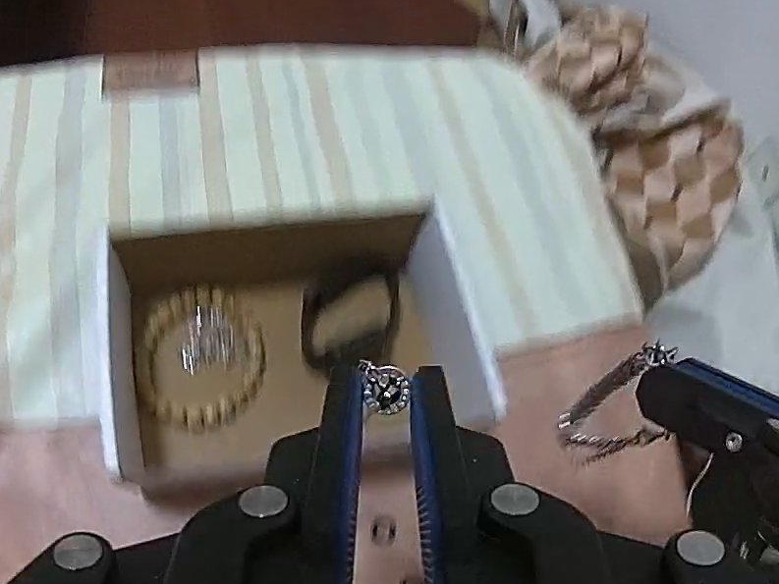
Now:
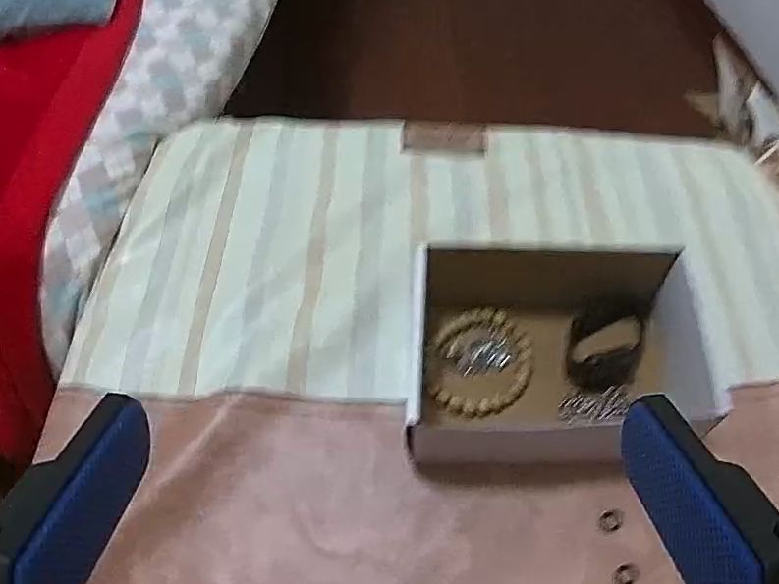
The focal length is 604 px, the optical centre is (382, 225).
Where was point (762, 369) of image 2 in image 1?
[545, 322]
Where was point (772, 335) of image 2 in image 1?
[554, 278]
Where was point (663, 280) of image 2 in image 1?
[415, 236]
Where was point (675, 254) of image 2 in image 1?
[423, 212]
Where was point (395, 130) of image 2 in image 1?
[95, 69]
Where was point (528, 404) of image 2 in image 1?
[265, 404]
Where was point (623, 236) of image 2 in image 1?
[367, 175]
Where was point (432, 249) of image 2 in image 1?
[118, 235]
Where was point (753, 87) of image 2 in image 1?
out of view
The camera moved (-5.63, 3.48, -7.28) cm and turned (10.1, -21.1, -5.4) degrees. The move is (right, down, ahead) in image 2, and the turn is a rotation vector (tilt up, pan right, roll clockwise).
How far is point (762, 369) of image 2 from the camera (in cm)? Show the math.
Same point in image 1: (545, 322)
Lens distortion: too large to triangulate
Estimated depth ≈ 37.5 cm
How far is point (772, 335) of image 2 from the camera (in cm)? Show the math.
Same point in image 1: (554, 278)
Lens distortion: too large to triangulate
Estimated depth ≈ 39.2 cm
